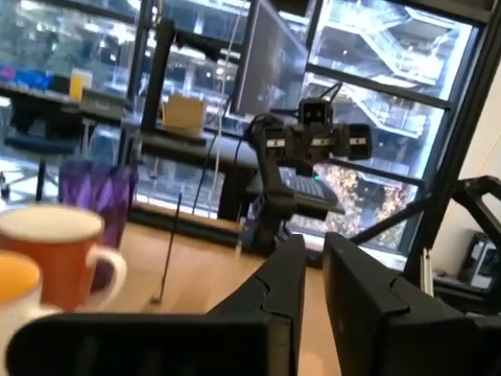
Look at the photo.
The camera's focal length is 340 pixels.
Camera-to-purple tumbler range? No need to be exact. Tell me briefly.

41 cm.

In the gripper's frame, what is the left/right and up/down move toward the white handle located at [99, 254]? No need to be exact. Answer in a sentence.

Move 19 cm left and 12 cm down.

what is distance of the orange mug located at [53, 233] to the camera
No need to be exact. Tell me briefly.

31 cm, roughly.

How far does the TCP still need to travel forward to reach the level of the white handle located at [99, 254]? No need to be exact. Tell me briefly.

The white handle located at [99, 254]: 20 cm.

Does the orange mug located at [53, 233] appear on the left or right relative to the tool tip? Tell me briefly.

Left for the orange mug located at [53, 233].

Which way is the purple tumbler from the fingertips, left or right, and how far? No need to be exact. Tell me briefly.

Maybe 24 cm left.

